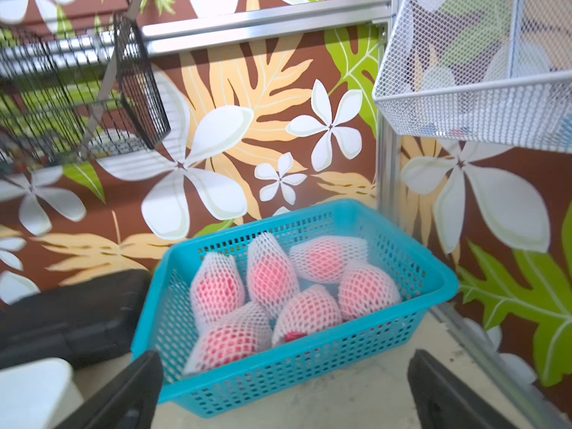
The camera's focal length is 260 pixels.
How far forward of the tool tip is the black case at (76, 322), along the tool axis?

About 20.0 cm.

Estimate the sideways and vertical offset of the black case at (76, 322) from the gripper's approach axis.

The sideways and vertical offset from the gripper's axis to the black case at (76, 322) is 29.7 cm left and 19.6 cm down.

